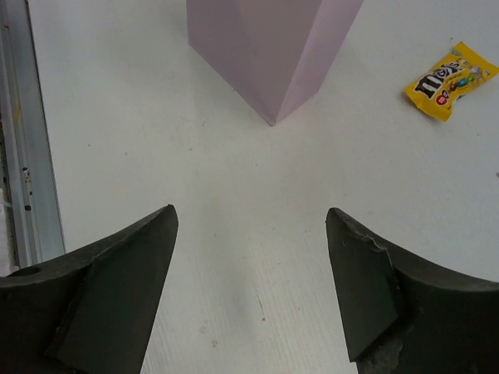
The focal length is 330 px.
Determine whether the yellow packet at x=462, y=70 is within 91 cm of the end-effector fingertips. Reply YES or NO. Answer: YES
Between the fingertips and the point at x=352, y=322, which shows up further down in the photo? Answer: the point at x=352, y=322
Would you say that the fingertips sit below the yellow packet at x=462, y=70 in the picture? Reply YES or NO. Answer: YES
